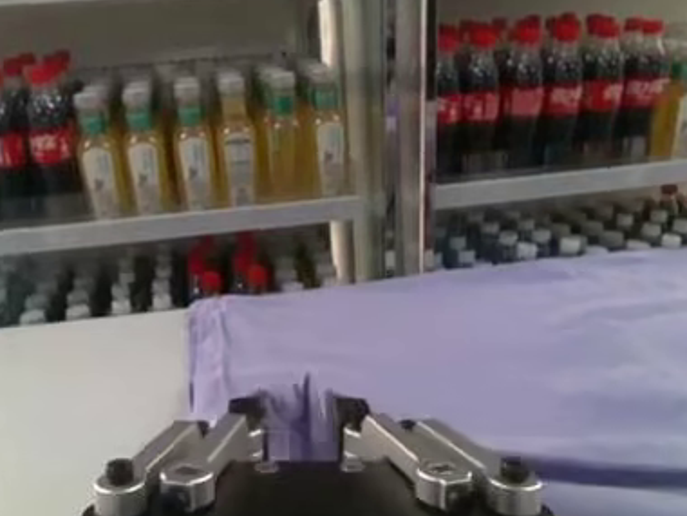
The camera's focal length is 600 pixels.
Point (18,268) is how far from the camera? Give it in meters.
1.063 meters.

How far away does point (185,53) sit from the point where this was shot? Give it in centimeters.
116.9 centimeters.

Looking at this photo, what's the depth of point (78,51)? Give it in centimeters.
110.8 centimeters.

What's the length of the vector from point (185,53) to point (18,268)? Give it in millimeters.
535 millimeters.

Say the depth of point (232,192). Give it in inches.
36.7 inches.

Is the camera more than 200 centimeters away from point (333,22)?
No.

